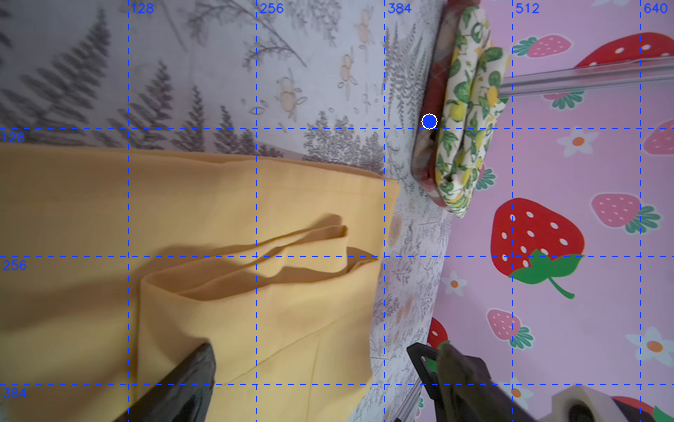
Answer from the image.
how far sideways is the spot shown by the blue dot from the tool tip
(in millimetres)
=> right by 127 mm
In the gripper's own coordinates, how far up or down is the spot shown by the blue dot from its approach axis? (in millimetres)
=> up by 62 mm
